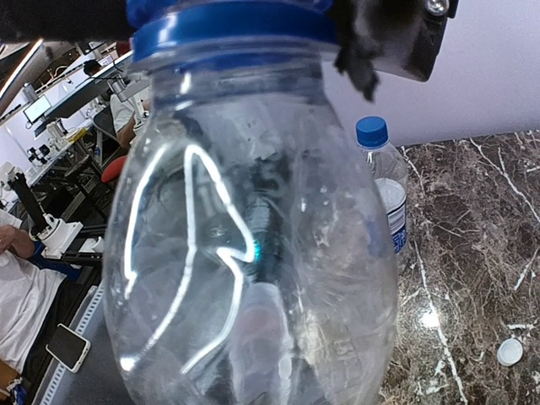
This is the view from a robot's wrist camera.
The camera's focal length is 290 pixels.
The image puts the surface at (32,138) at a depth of 238.2 centimetres.
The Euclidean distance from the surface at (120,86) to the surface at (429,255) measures 85.5 centimetres.
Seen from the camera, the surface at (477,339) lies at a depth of 25.6 centimetres.
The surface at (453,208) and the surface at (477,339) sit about 22.4 centimetres from each other.
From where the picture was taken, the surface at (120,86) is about 72.6 centimetres away.
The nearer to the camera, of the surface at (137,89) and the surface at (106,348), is the surface at (106,348).
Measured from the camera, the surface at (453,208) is 40.7 centimetres away.
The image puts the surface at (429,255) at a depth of 37.1 centimetres.
